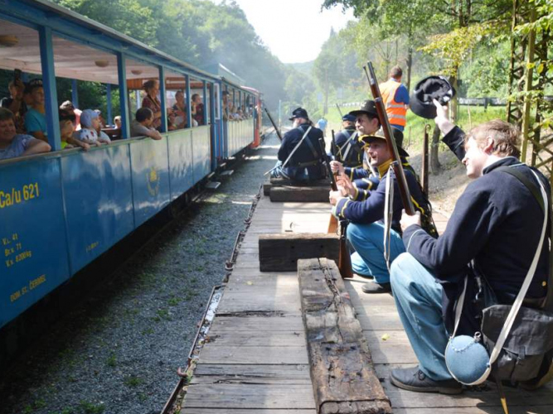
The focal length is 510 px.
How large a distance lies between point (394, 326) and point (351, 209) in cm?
105

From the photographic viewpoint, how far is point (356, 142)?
7952mm

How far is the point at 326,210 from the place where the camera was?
25.9ft

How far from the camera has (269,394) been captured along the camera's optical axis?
106 inches

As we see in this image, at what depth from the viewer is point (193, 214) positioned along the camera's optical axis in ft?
34.3

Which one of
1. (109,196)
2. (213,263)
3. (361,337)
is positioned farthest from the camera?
(213,263)

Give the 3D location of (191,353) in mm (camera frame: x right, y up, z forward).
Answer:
(-525, -910, 3204)

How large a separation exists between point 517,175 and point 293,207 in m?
5.98

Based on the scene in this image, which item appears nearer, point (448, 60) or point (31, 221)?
point (31, 221)

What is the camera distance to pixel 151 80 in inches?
332

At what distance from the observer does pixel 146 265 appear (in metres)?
7.09

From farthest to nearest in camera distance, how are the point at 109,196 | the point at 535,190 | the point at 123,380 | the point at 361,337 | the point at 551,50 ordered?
1. the point at 551,50
2. the point at 109,196
3. the point at 123,380
4. the point at 361,337
5. the point at 535,190

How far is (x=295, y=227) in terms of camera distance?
22.3 feet

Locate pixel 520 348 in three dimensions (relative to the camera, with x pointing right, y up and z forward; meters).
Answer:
(1.10, -0.64, 2.26)

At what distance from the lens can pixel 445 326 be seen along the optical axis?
2.52 meters

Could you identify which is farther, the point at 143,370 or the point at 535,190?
the point at 143,370

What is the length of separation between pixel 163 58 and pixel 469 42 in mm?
5309

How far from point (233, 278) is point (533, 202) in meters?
2.90

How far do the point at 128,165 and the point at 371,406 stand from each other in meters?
5.11

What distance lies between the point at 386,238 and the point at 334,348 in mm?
915

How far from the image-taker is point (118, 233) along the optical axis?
6.18 meters

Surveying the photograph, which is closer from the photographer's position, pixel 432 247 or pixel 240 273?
pixel 432 247

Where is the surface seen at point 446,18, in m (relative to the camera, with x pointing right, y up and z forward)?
(3.88, 4.31, 11.53)
